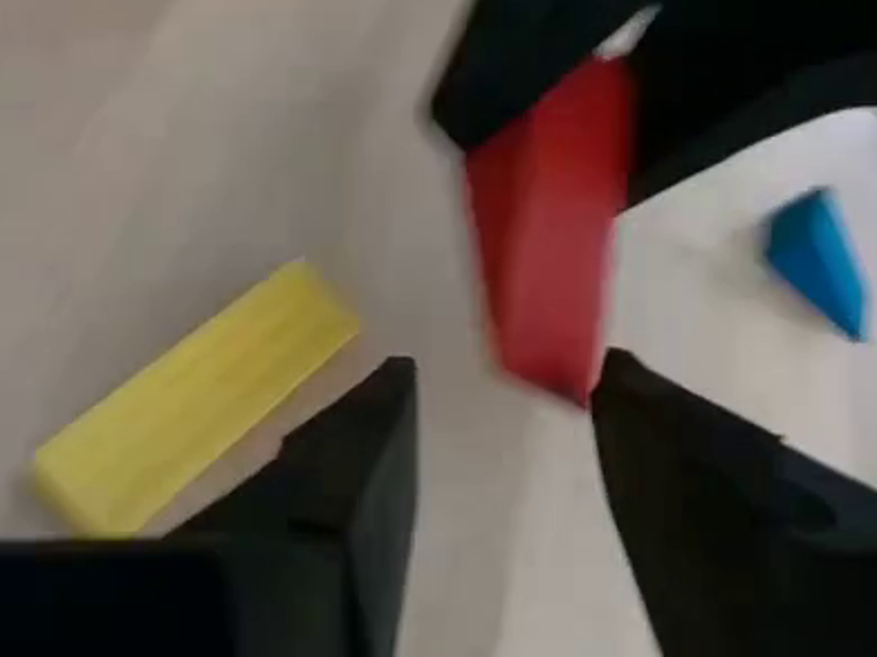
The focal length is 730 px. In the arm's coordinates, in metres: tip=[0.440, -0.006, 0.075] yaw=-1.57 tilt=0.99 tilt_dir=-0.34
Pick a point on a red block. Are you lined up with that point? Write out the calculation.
Red block: at (548, 173)
Where the gripper would land if lowered straight down: (508, 379)
Offset right in the picture ≈ -0.001 m
Offset up in the picture ≈ 0.029 m
Picture right, in the arm's axes = (cos(yaw), sin(yaw)) = (cos(-1.57), sin(-1.57)) = (0.001, -1.000)
Picture up, in the arm's axes = (-sin(yaw), cos(yaw)) = (1.000, 0.001)
Move = offset right × picture right + offset up × picture up = -0.001 × (0.001, -1.000) + 0.029 × (1.000, 0.001) = (0.029, 0.001) m
Goal = tip + move = (0.440, -0.006) + (0.029, 0.001) = (0.469, -0.005) m
Length of the move = √(0.029² + 0.001²) = 0.029 m
Lined up (within 0.02 m)? 0.029 ≥ 0.02, so no
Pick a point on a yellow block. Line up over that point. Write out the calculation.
Yellow block: at (133, 451)
Where the gripper would land if lowered straight down: (508, 379)
Offset right in the picture ≈ -0.045 m
Offset up in the picture ≈ 0.001 m
Picture right, in the arm's axes = (cos(yaw), sin(yaw)) = (cos(-1.57), sin(-1.57)) = (0.001, -1.000)
Picture up, in the arm's axes = (-sin(yaw), cos(yaw)) = (1.000, 0.001)
Move = offset right × picture right + offset up × picture up = -0.045 × (0.001, -1.000) + 0.001 × (1.000, 0.001) = (0.001, 0.045) m
Goal = tip + move = (0.440, -0.006) + (0.001, 0.045) = (0.441, 0.039) m
Length of the move = √(0.001² + 0.045²) = 0.045 m
Lined up before the move (within 0.02 m)? 0.045 ≥ 0.02, so no
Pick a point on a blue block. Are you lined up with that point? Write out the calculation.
Blue block: at (813, 254)
Where the gripper would land if lowered straight down: (508, 379)
Offset right in the picture ≈ 0.182 m
Offset up in the picture ≈ 0.107 m
Picture right, in the arm's axes = (cos(yaw), sin(yaw)) = (cos(-1.57), sin(-1.57)) = (0.001, -1.000)
Picture up, in the arm's axes = (-sin(yaw), cos(yaw)) = (1.000, 0.001)
Move = offset right × picture right + offset up × picture up = 0.182 × (0.001, -1.000) + 0.107 × (1.000, 0.001) = (0.107, -0.182) m
Goal = tip + move = (0.440, -0.006) + (0.107, -0.182) = (0.547, -0.188) m
Length of the move = √(0.107² + (-0.182)²) = 0.211 m
Lined up (within 0.02 m)? 0.211 ≥ 0.02, so no
